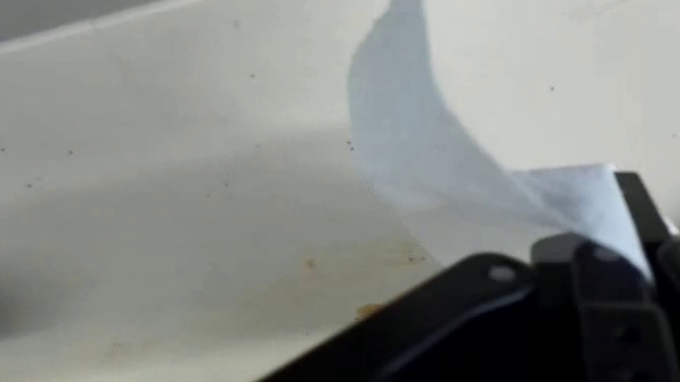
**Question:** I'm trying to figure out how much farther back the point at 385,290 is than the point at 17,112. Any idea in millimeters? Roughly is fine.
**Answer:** 70

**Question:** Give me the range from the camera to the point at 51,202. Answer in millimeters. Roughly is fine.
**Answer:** 316

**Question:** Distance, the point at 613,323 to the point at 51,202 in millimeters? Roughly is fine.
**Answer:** 265

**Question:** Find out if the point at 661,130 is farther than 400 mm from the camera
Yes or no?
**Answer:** No

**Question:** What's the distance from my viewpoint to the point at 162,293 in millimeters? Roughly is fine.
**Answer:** 359

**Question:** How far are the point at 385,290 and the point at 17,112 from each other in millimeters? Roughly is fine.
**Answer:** 167

